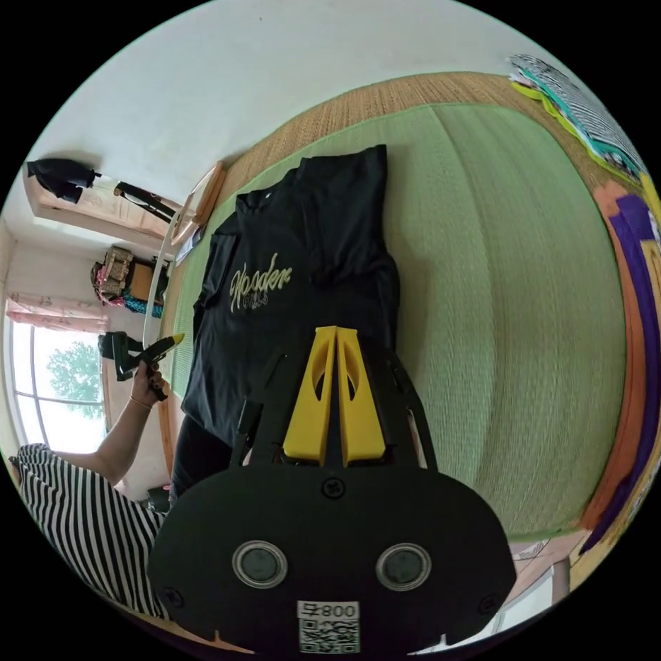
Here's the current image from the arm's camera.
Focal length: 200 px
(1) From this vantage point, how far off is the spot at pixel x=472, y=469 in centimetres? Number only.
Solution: 14.9
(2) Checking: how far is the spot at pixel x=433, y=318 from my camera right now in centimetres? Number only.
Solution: 20.5
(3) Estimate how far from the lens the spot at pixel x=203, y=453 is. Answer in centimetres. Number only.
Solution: 39.9
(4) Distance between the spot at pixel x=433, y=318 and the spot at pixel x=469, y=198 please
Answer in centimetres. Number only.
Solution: 17.2
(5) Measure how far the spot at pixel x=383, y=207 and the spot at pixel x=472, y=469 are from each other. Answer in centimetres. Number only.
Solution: 35.7
